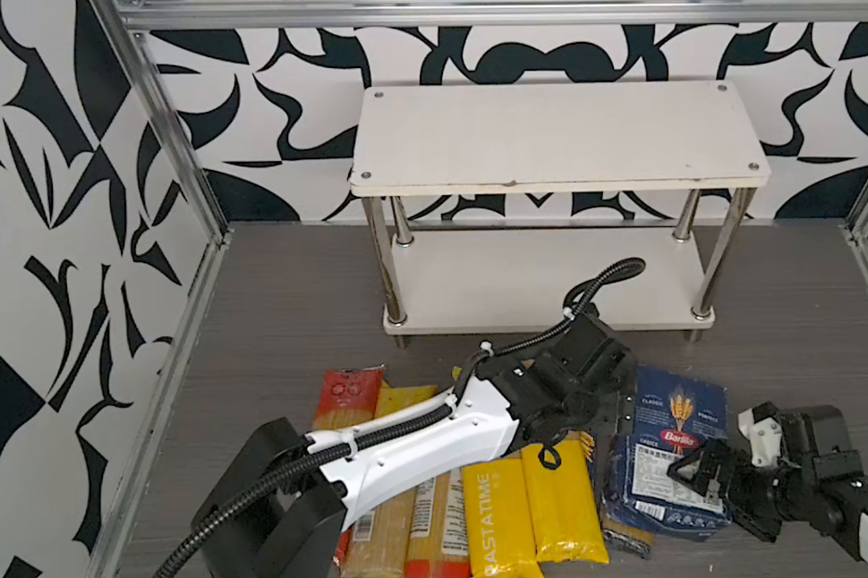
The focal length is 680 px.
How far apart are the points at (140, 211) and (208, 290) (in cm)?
19.3
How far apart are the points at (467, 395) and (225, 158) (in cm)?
80.9
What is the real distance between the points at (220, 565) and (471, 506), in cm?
42.8
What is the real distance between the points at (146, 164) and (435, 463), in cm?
81.0
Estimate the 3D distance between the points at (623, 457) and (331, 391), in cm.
42.8
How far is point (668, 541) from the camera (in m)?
0.860
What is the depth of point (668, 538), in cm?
85.8
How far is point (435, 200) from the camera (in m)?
1.242
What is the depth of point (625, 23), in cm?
99.1
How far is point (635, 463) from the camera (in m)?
0.845
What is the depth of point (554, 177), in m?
0.797
